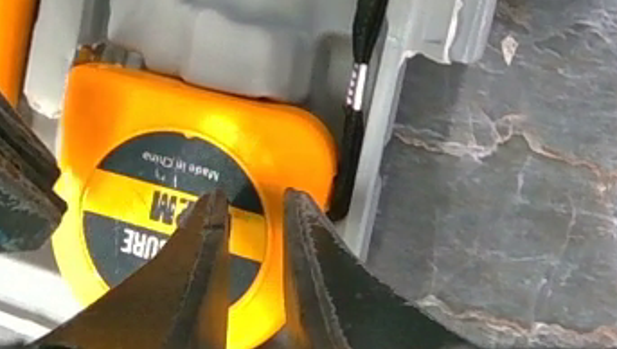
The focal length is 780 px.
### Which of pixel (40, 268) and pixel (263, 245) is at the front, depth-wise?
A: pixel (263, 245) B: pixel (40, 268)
A

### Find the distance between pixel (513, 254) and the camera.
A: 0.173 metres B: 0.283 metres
A

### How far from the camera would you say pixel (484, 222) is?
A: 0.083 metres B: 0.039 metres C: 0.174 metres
C

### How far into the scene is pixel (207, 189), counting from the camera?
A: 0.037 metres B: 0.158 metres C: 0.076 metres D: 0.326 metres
B

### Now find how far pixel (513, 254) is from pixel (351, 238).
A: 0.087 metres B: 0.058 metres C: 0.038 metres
C

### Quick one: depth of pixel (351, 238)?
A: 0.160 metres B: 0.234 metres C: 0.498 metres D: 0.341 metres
A

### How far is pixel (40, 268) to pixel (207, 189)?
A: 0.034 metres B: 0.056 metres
B

